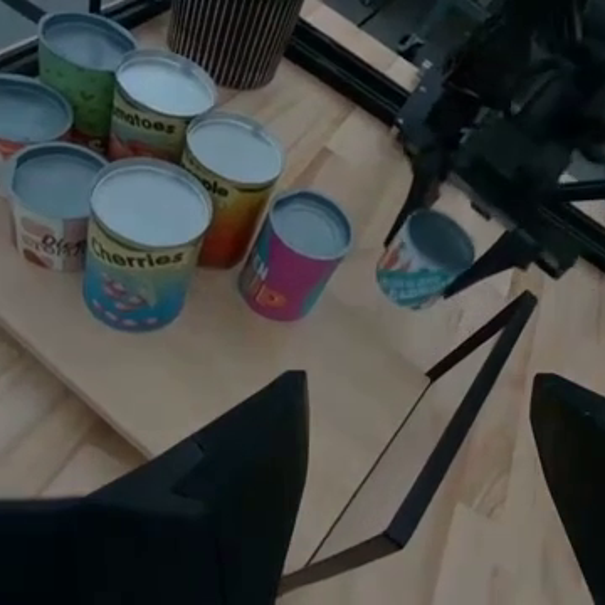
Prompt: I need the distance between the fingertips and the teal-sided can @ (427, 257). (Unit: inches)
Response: 12.8

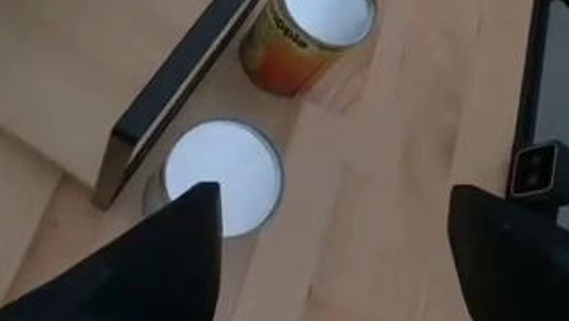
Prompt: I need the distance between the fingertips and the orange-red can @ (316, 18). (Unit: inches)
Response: 10.6

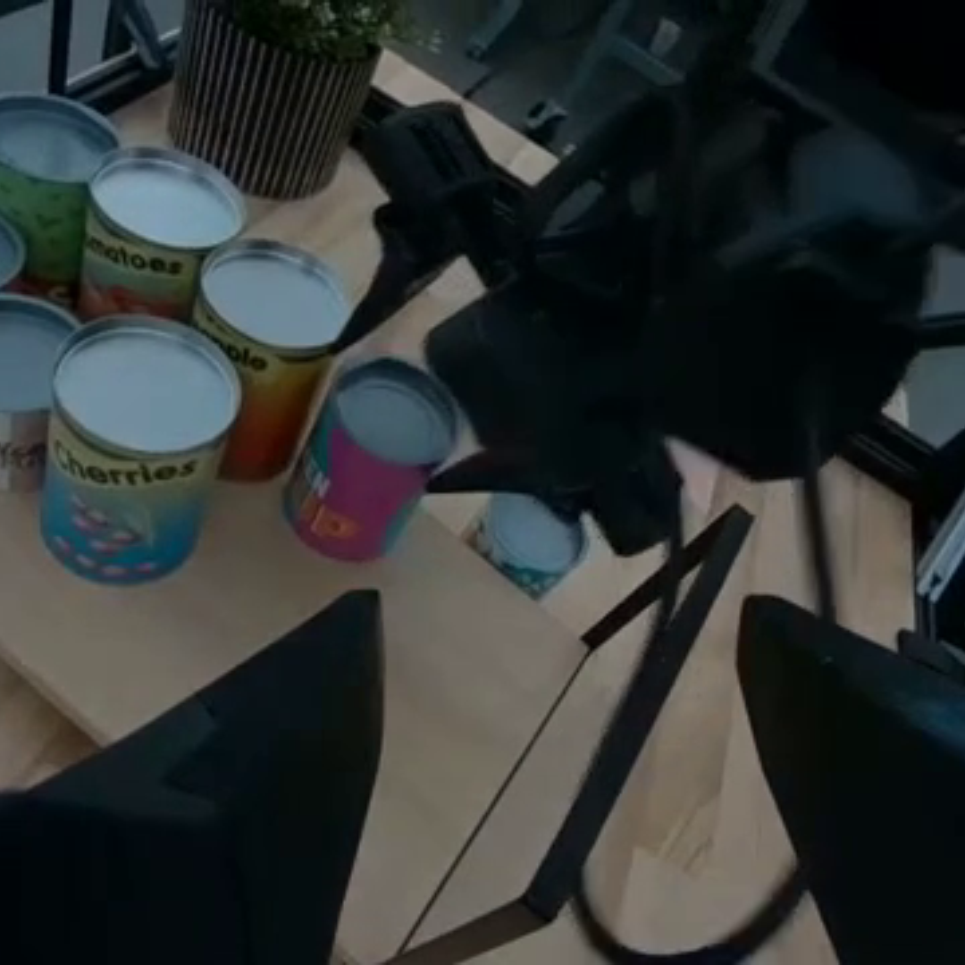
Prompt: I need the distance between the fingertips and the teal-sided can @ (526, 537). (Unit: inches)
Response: 15.0

